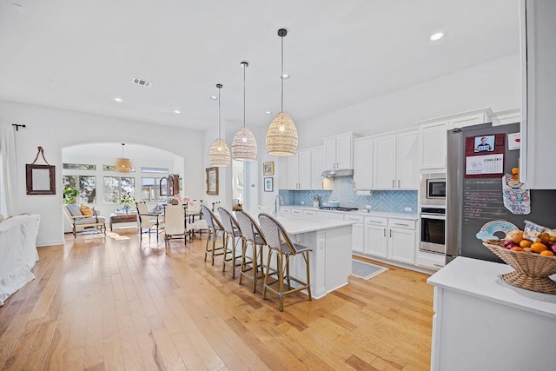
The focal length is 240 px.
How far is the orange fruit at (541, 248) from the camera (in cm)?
101.2
